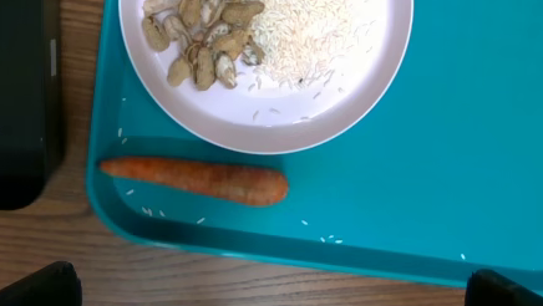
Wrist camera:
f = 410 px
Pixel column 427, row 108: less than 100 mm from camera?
No.
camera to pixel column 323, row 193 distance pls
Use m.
The distance between the lens and pixel column 323, row 193 is 0.308 m.
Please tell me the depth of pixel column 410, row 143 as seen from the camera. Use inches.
In camera coordinates, pixel column 410, row 143 has a depth of 12.0 in.
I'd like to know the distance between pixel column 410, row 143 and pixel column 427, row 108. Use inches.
Measured in 3D, the distance from pixel column 410, row 143 to pixel column 427, row 108 is 1.1 in.
